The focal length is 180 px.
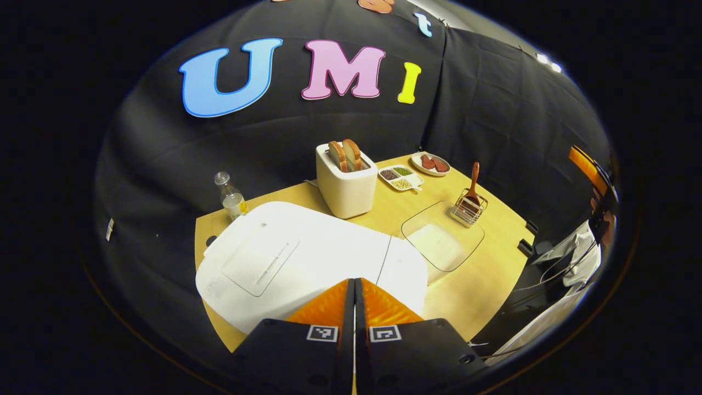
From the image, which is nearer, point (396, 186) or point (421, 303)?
point (421, 303)

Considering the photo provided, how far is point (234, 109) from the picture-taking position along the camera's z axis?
0.357 m

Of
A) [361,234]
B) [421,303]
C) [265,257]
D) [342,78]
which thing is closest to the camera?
[421,303]

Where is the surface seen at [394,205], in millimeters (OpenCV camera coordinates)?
(137, 20, 559)

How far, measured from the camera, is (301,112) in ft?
1.656

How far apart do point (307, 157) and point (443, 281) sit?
2.104 ft

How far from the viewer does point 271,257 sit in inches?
6.67

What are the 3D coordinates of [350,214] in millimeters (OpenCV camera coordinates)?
(-5, 47, 490)

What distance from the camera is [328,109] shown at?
0.552 meters

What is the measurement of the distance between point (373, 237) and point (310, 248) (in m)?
0.078

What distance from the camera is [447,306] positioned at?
29.4 centimetres

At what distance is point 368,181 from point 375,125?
437 millimetres

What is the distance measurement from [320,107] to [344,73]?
177 millimetres

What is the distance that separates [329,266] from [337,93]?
2.042ft

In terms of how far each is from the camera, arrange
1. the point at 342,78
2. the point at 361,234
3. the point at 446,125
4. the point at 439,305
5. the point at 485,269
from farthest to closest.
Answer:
the point at 446,125 > the point at 342,78 > the point at 485,269 > the point at 439,305 > the point at 361,234

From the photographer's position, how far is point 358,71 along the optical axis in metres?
0.486

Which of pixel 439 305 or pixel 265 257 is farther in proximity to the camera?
pixel 439 305

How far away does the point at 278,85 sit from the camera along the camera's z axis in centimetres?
39.3

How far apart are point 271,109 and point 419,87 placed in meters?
0.698

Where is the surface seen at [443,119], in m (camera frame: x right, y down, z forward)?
(0.496, -0.499, 0.773)

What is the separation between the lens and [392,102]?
26.51 inches

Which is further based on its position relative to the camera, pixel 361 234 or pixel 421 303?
pixel 361 234

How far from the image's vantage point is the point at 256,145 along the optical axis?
0.481 m
